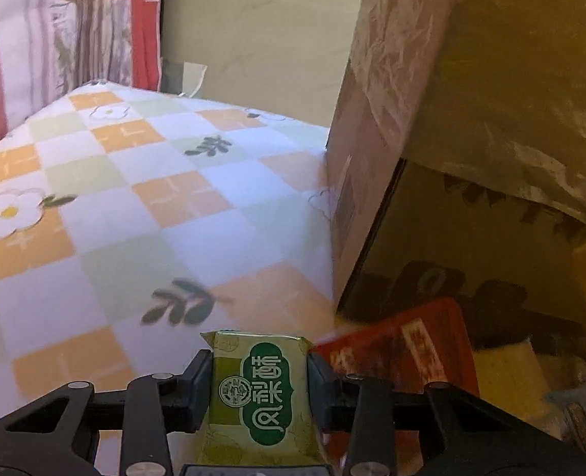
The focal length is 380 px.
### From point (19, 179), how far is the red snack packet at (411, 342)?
I'd say 28.2cm.

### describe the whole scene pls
The wrist camera looks across a surface covered with a checkered cloth in orange, white and pale grey-green, with flower and leaf prints. Black gripper fingers are at the bottom around a green packet, with a red packet just behind it. A large brown box-like object fills the right side, and there's a plain wall and some red and white fabric in the background.

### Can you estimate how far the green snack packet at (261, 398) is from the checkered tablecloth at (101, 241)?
It comes to 14.7cm.

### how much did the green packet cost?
Can't tell from the photo.

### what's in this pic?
A green packet with white lettering sits at the gripper's fingers, with a red packet and a big brown box nearby on a checkered tablecloth.

